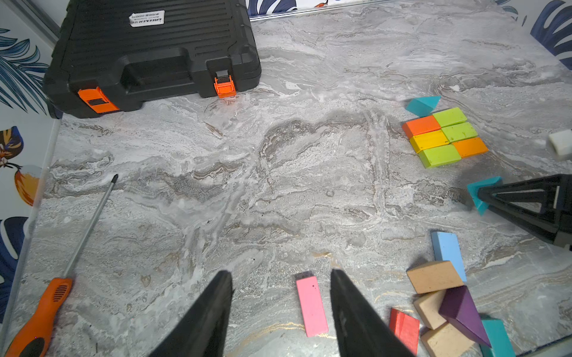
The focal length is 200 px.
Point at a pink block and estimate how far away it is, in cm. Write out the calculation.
Position in the image: (308, 290)
Opposite edges: (301, 308), (322, 304)
Apparent size = √((322 − 301)² + (308 − 304)²) = 21 px
Physical size ≈ 2.8 cm
Depth = focal length × physical size / apparent size = 200 × 2.8 / 21 = 26.7 cm
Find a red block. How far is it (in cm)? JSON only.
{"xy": [404, 325], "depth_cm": 25.6}
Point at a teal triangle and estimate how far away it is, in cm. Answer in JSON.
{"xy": [430, 101], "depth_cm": 38.8}
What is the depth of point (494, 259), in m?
0.30
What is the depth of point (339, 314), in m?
0.09
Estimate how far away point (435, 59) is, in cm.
46.7
